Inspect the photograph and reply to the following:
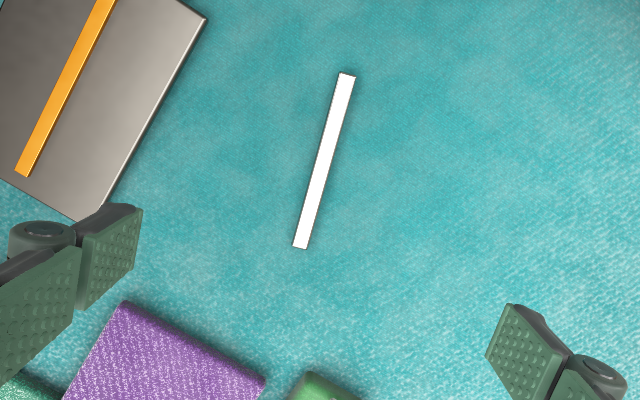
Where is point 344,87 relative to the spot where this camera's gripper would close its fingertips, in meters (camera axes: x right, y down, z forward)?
(0.022, -0.137, 0.245)

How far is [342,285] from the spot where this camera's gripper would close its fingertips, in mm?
311

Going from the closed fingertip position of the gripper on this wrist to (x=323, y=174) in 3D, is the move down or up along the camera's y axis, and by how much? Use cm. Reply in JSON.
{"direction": "up", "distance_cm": 5.7}

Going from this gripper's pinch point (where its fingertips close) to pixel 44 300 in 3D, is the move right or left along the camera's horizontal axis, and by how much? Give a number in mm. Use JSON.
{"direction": "left", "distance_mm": 68}

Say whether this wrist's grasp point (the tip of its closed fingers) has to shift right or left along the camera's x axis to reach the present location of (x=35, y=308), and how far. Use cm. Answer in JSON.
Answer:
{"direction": "left", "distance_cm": 6.7}

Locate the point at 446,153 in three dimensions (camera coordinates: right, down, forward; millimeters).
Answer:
(124, -46, 436)

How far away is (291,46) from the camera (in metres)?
0.411

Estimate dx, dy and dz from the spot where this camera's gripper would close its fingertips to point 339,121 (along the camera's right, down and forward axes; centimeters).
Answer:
(1.8, -10.6, 25.3)

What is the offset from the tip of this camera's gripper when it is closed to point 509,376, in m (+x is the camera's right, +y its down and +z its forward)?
(0.065, 0.029, -0.013)

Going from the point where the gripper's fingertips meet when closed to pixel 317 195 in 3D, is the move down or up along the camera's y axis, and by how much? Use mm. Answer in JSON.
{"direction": "up", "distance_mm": 36}

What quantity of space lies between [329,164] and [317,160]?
1.2 cm

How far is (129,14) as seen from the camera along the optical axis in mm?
393

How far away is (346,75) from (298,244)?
0.564 ft

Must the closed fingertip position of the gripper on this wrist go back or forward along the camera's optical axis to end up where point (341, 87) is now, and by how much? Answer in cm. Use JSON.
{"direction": "forward", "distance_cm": 24.5}

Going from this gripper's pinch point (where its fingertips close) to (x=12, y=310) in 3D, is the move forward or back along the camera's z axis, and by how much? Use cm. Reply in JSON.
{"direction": "back", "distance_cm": 7.2}

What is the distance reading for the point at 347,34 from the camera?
16.07 inches

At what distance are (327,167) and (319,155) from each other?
1.4 centimetres

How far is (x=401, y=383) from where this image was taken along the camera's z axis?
50.2 centimetres

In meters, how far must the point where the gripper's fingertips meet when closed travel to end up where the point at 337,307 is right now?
0.323

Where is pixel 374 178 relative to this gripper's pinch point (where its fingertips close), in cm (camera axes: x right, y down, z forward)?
(5.4, -5.3, 27.5)
